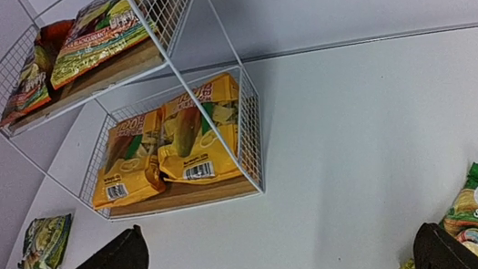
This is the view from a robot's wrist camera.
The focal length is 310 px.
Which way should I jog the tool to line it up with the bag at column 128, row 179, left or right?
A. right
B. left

B.

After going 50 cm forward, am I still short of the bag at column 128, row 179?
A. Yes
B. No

B.

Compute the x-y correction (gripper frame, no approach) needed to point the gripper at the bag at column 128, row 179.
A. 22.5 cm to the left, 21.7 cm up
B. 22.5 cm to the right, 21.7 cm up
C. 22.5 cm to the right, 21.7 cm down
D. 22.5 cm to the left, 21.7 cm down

D.

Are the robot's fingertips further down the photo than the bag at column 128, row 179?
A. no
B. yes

B.

